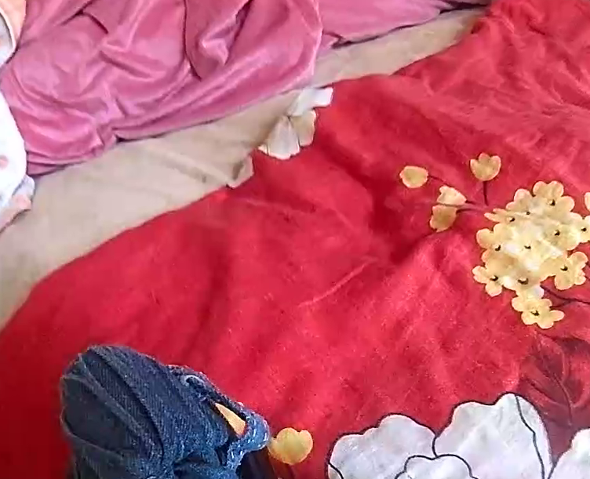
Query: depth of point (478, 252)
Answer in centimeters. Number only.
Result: 23
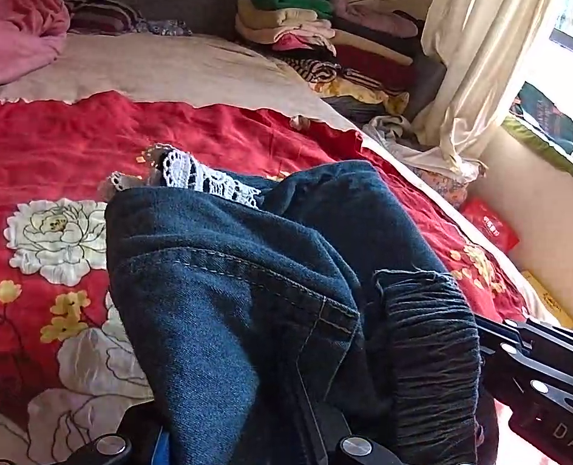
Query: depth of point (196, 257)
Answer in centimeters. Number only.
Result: 11
